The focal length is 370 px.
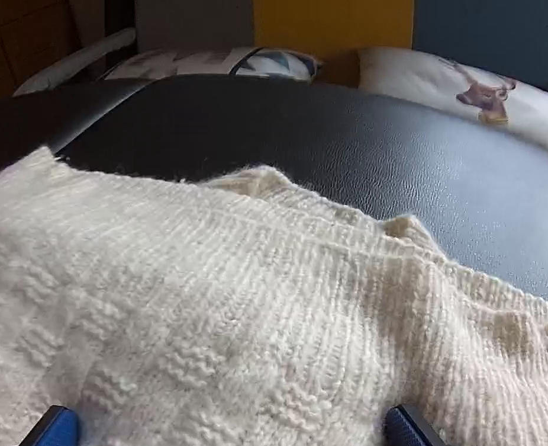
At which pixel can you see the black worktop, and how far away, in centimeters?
(438, 163), 27.6 centimeters

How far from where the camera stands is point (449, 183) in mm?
256

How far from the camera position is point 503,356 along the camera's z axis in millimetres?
118

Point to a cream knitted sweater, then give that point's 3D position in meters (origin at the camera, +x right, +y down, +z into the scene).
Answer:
(231, 359), at (-0.013, 0.042, 0.106)

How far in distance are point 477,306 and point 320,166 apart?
0.16 m

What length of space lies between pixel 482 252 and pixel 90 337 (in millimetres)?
216

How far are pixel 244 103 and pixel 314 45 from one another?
0.57 meters

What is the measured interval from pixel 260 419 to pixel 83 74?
38.08 inches

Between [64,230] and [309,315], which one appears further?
[64,230]

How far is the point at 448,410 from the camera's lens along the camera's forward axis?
9.6 centimetres

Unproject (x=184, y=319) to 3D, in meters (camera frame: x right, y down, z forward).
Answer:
(-0.030, 0.032, 0.116)

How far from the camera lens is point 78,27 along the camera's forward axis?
4.005 feet

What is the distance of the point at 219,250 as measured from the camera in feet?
0.49

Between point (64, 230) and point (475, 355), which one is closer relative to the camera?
point (475, 355)

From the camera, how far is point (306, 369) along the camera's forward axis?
106 millimetres

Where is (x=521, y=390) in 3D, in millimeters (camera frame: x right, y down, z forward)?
(95, 54, 103)

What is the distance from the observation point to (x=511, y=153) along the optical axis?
0.997 feet

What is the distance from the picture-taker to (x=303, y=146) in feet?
0.96

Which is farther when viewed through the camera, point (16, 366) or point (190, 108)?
point (190, 108)
